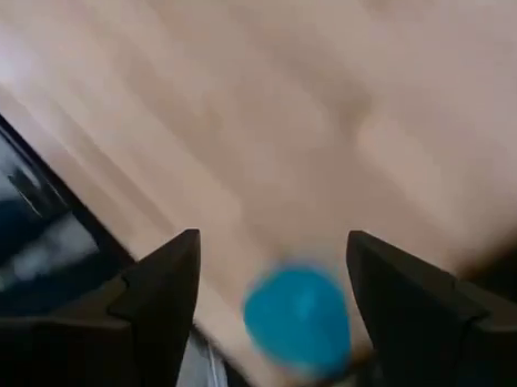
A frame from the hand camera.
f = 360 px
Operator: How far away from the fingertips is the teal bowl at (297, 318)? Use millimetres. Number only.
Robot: 303
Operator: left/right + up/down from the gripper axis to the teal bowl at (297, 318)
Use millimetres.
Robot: right by 47 and down by 211
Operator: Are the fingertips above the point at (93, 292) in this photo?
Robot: yes
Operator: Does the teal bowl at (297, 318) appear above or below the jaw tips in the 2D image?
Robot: below
